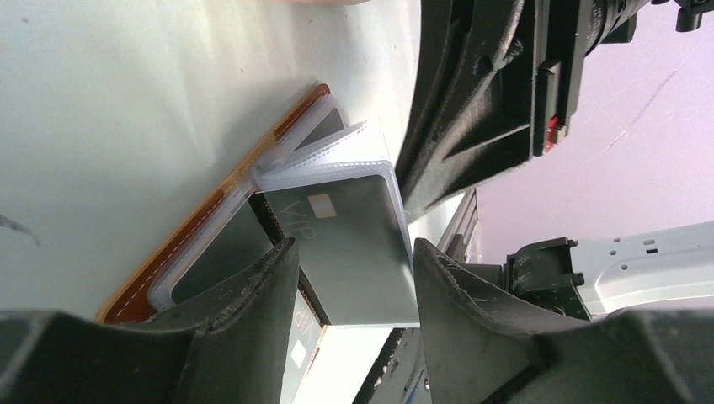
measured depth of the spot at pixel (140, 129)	110 mm.
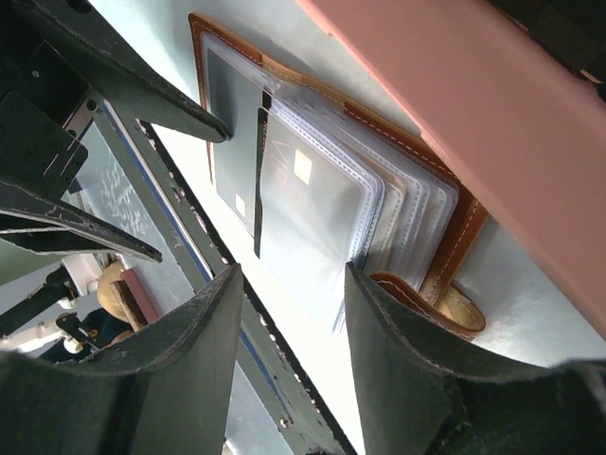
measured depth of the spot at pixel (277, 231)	174 mm.
